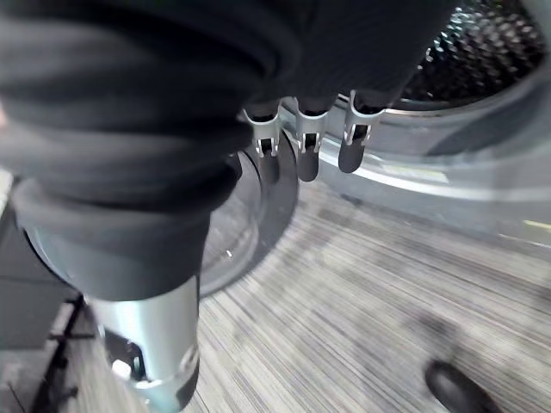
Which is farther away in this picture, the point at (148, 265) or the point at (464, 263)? From the camera's viewpoint, the farther of the point at (148, 265) and the point at (464, 263) is the point at (464, 263).
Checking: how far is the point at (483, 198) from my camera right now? The distance between the lens and the point at (483, 198) is 39.8 cm.
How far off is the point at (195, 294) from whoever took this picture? The camera sees the point at (195, 294) at a depth of 10.1 cm.
